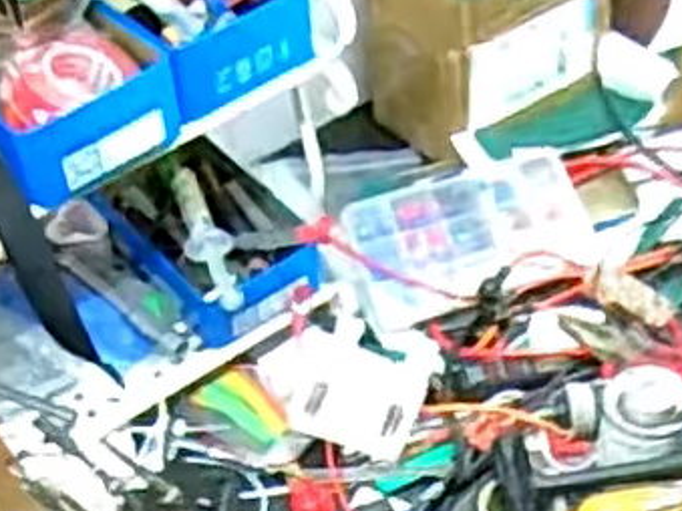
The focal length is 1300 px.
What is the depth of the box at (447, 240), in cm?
95.0
